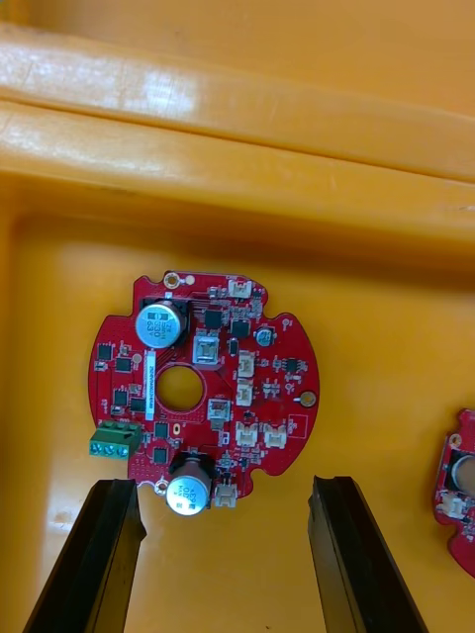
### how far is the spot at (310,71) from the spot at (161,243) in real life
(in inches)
3.4 inches

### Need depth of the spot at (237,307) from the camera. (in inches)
5.8 inches

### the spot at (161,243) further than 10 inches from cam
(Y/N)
N

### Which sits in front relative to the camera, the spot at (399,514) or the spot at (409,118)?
The spot at (409,118)

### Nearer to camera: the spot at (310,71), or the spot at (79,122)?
The spot at (79,122)

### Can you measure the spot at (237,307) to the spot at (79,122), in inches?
3.2 inches

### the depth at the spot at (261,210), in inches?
3.6 inches

